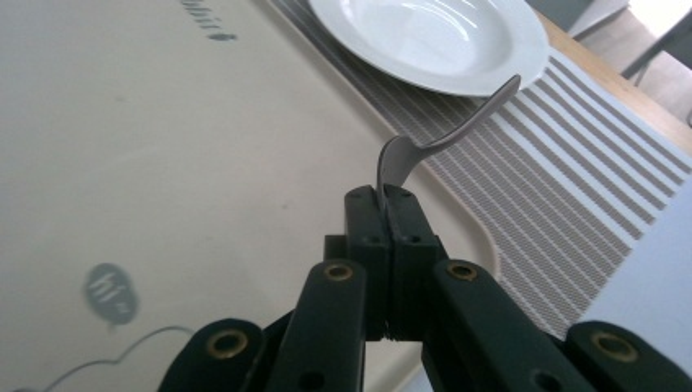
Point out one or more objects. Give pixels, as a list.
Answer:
- thin metal spoon [465, 128]

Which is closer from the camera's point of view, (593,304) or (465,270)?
(465,270)

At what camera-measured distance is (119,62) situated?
0.232 metres

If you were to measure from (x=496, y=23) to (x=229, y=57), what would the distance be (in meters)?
0.243

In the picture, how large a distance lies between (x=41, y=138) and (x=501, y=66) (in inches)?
12.71

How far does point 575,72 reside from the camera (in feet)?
1.140

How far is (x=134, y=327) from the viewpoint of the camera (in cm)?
15.9

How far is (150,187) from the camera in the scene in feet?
0.636

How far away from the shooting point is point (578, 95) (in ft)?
1.086

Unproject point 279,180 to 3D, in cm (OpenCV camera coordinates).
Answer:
(-3.9, -0.9, 21.2)

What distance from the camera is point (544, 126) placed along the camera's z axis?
0.295 m

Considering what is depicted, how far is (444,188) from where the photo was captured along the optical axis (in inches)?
8.72

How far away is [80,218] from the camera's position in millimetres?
178

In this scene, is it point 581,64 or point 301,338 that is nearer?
point 301,338

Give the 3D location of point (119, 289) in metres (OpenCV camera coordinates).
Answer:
(-0.106, 0.044, 0.166)

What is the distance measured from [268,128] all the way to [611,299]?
24.5 cm

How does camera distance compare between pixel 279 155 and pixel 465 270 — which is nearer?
pixel 465 270

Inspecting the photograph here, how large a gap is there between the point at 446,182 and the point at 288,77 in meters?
0.134
